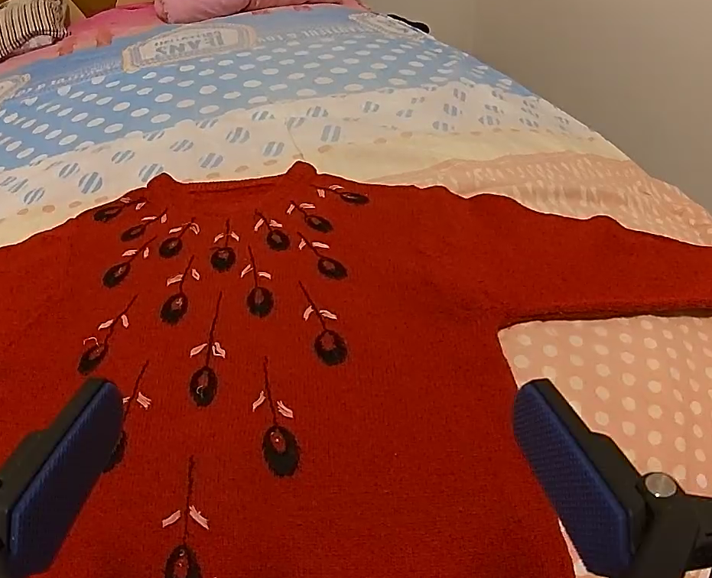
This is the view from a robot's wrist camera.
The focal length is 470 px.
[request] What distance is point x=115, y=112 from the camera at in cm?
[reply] 63.8
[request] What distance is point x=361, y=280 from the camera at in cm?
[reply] 35.4
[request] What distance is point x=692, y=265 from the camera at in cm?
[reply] 36.6
